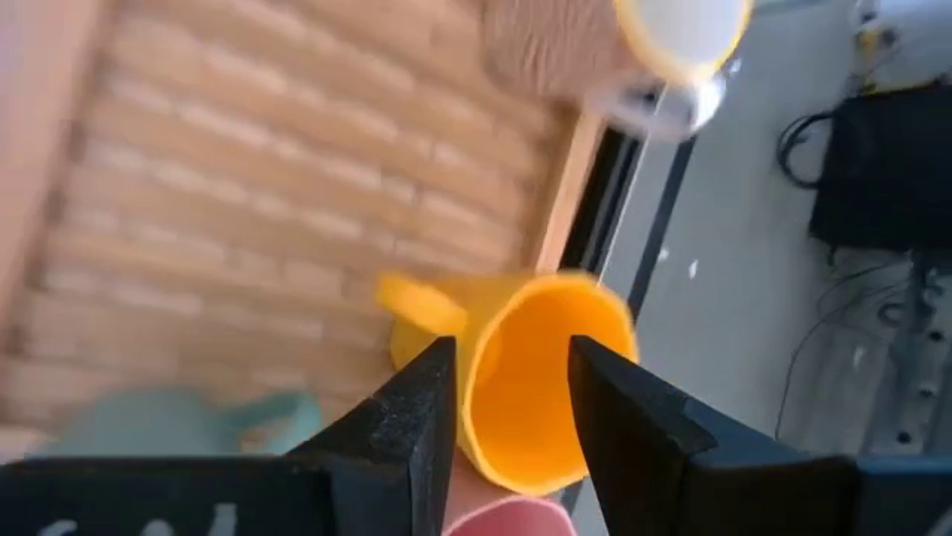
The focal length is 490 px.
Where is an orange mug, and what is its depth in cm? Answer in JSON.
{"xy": [543, 393], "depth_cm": 24.2}
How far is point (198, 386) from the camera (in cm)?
20.8
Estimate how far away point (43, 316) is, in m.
0.18
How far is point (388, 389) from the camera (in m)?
0.08
